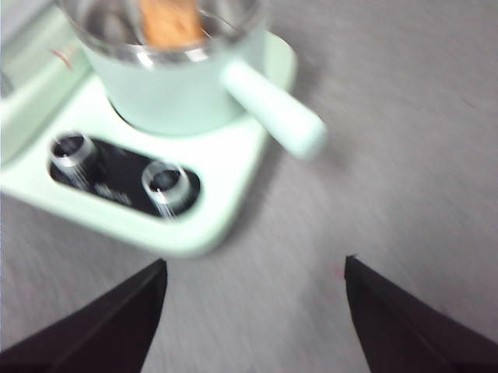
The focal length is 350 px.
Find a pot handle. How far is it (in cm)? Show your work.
Position in the image: (294, 126)
Edge pixels: (261, 123), (288, 94)
Size in pixels = √((288 - 261)² + (123 - 94)²) = 40 px
Physical size ≈ 2.8 cm
Depth = focal length × physical size / size in pixels = 350 × 2.8 / 40 = 24.5 cm
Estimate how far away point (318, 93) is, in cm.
41.9
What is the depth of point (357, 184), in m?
0.35
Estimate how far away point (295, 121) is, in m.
0.24
